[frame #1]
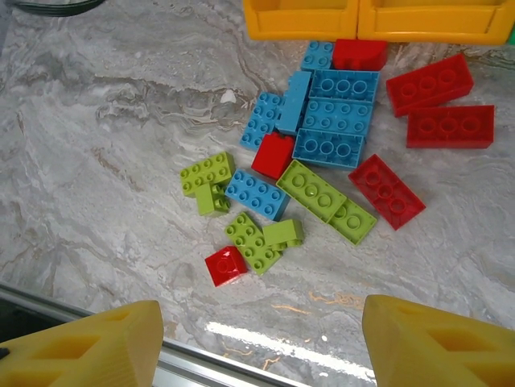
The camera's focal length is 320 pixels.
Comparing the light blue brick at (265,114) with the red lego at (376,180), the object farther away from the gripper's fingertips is the light blue brick.
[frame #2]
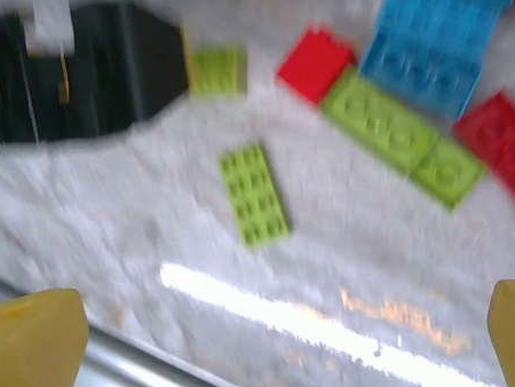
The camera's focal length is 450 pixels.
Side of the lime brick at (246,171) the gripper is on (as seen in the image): right
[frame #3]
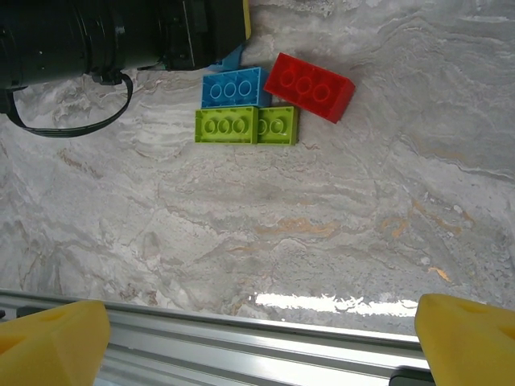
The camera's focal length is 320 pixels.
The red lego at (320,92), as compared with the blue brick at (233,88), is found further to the right in the image.
